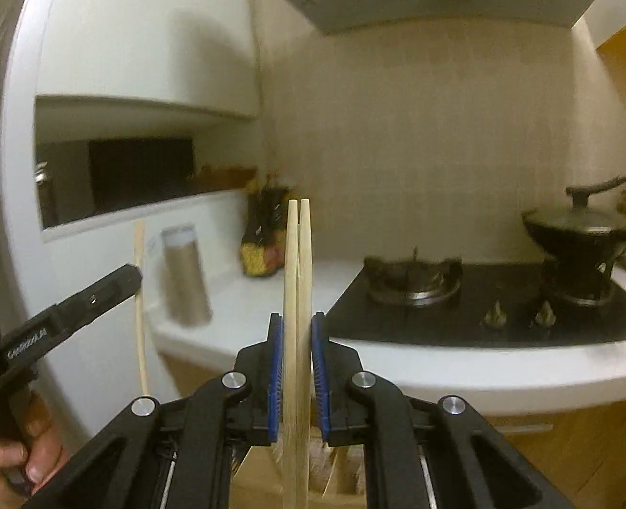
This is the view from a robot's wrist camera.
Camera-to-slatted holder at (337, 476) range? Tell me briefly.
It's about 202 mm away.
The spot at (490, 50) — depth? Tell me briefly.
Its depth is about 588 mm.
Distance of the tabletop at (441, 367) from the lens? Tell me briefly.
I'd estimate 351 mm.
Depth to the sauce bottles at (264, 239), please. Tell me briefly.
784 mm.
If you measured straight from the canister at (186, 272) to the slatted holder at (337, 476) with a ruler, what would you get? Tell me briefly.
Around 437 mm.
Q: distance between the sauce bottles at (264, 239) and the tabletop at (441, 367)? Tell me briefly.
Somewhere around 565 mm.
The spot at (152, 410) closer than the spot at (536, 222)? Answer yes or no.
yes
What's the z-distance of the canister at (186, 272) from the camera? Tell me briefly.
That's 514 mm.
